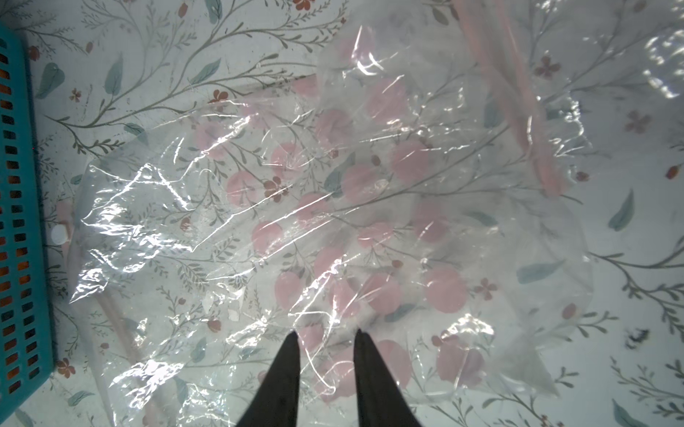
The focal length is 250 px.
Please report the distance between the lens and the zip-top bag at column 332, row 205. Use cm. Use a full sentence. -> From the lens, the zip-top bag at column 332, row 205 is about 18.1 cm away.
The spot at pixel column 91, row 29 is how far from the zip-top bag at column 332, row 205 in cm? Use a full sentence. -> The real-world distance between the zip-top bag at column 332, row 205 and the spot at pixel column 91, row 29 is approximately 23.3 cm.
Compute the depth of the spot at pixel column 236, row 117 in camera coordinates. Use cm. Use a full sentence. -> The estimated depth of the spot at pixel column 236, row 117 from the camera is 18.0 cm.
From this vantage point, how far off is the spot at pixel column 355, row 309 in cm? Use a full sentence. -> The camera is separated from the spot at pixel column 355, row 309 by 18.7 cm.
Estimate how far from the lens the spot at pixel column 302, row 309 is. Use cm. Use a full sentence. -> Measured from the camera, the spot at pixel column 302, row 309 is 19.0 cm away.
what is distance of the spot at pixel column 598, row 175 to the camera
Use cm. Use a full sentence. -> Looking through the camera, the spot at pixel column 598, row 175 is about 16.8 cm away.
How far into the scene is the spot at pixel column 246, row 209, counting from the camera in cm? Use a full sentence. -> From the viewpoint of this photo, the spot at pixel column 246, row 209 is 18.6 cm away.
Where along the depth axis is the spot at pixel column 91, row 29, counting from the camera in cm? Use a full sentence. -> The estimated depth of the spot at pixel column 91, row 29 from the camera is 18.2 cm.
